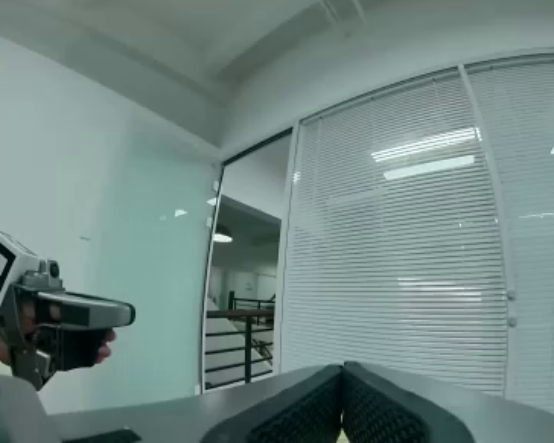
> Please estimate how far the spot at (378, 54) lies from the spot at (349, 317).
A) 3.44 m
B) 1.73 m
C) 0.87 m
B
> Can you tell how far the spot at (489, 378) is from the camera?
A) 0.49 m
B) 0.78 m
A
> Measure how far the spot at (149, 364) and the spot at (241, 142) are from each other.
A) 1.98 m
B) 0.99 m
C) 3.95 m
A
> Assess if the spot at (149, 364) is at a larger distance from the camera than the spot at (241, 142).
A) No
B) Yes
A
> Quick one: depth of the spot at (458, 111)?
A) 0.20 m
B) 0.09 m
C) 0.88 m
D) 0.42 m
C
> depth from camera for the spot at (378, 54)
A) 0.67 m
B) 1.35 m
B
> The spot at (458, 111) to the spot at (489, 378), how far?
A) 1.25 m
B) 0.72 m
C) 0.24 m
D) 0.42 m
A
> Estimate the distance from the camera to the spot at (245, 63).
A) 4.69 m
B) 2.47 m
B
